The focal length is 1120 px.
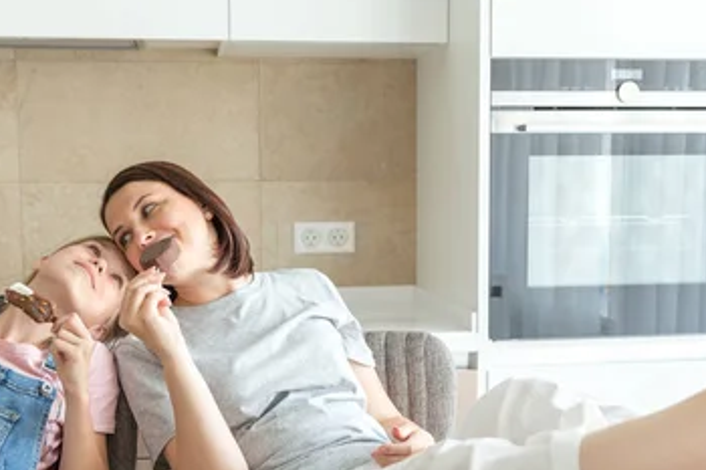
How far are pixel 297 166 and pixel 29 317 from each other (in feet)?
3.78

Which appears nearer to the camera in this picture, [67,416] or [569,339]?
[67,416]

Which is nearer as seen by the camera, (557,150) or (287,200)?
(557,150)

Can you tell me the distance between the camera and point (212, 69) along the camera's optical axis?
2.74 metres

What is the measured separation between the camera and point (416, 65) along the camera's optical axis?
2.82 metres

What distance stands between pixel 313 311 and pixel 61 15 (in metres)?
0.92

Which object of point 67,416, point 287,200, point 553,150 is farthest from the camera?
point 287,200

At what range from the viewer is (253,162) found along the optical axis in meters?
2.76

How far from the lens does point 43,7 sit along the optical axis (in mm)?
2309

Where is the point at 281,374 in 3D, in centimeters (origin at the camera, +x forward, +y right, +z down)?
(172, -11, 21)

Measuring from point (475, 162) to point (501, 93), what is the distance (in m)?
0.15

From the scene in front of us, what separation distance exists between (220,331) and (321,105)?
112 cm

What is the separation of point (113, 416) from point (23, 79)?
121 centimetres

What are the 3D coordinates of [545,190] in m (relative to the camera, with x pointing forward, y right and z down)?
(2.37, 0.40, -0.09)

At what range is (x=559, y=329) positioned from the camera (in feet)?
7.83

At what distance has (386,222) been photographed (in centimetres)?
284

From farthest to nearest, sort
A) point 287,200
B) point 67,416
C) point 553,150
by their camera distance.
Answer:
point 287,200 > point 553,150 > point 67,416

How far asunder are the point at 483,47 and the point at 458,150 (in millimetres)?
266

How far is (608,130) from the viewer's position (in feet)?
7.77

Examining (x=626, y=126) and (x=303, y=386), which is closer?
(x=303, y=386)

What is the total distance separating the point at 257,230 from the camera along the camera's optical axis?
2762 mm

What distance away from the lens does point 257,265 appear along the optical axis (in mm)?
2761

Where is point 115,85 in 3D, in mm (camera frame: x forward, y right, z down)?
(2698, -564, -354)
